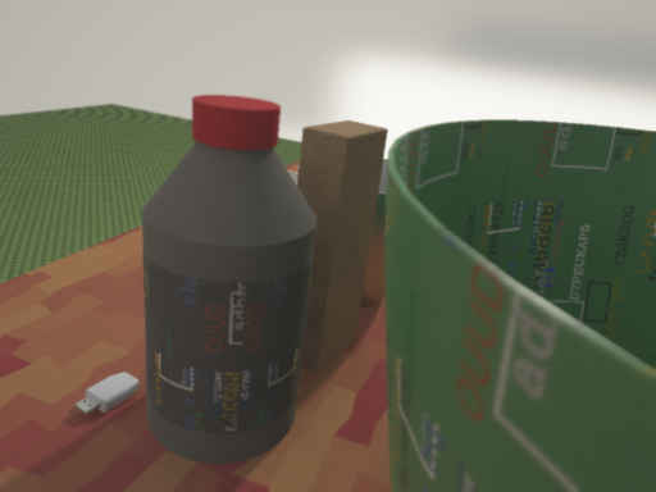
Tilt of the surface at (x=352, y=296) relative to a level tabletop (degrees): 90
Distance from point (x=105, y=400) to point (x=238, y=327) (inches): 3.2
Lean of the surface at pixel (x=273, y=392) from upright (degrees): 0
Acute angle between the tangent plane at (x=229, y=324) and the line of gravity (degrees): 0
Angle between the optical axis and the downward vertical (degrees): 67
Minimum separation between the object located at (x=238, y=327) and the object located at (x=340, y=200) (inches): 0.6
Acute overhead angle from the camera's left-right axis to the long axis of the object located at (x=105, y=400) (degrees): 58
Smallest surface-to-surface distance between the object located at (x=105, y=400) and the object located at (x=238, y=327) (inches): 0.3
